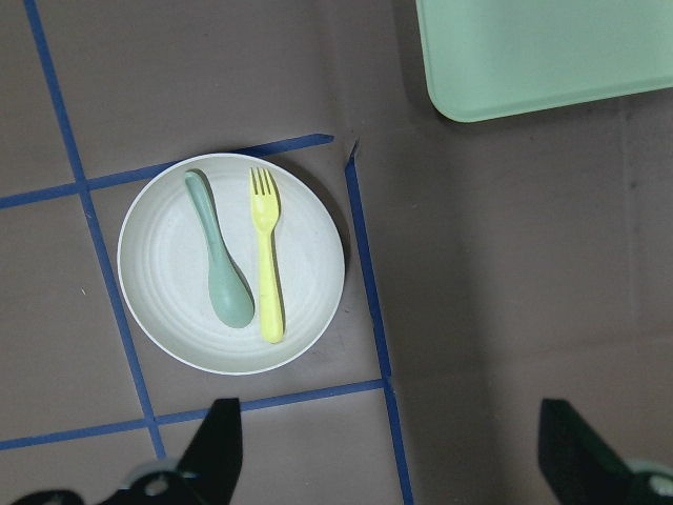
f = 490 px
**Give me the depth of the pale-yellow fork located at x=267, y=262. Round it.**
Around 44 cm.

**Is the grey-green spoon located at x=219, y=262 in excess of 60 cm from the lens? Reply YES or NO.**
NO.

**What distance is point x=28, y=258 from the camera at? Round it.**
Around 46 cm.

